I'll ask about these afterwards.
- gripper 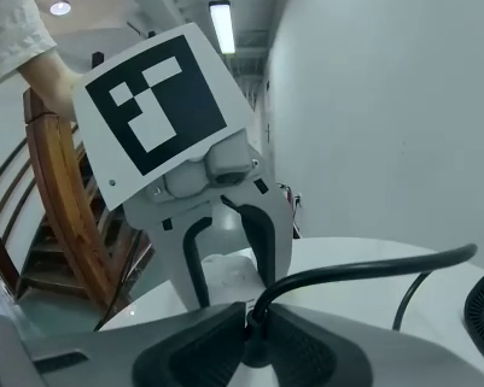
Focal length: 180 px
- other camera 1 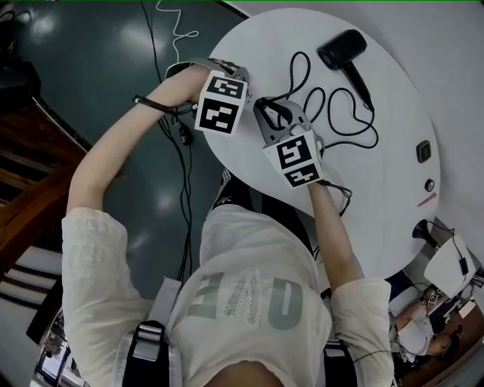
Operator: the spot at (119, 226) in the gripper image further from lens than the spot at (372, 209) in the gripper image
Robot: yep
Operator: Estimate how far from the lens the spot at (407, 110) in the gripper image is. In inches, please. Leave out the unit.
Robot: 13.2
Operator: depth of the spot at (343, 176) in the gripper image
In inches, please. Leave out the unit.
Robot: 28.1
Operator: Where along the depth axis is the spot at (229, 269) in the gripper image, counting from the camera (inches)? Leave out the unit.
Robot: 6.3
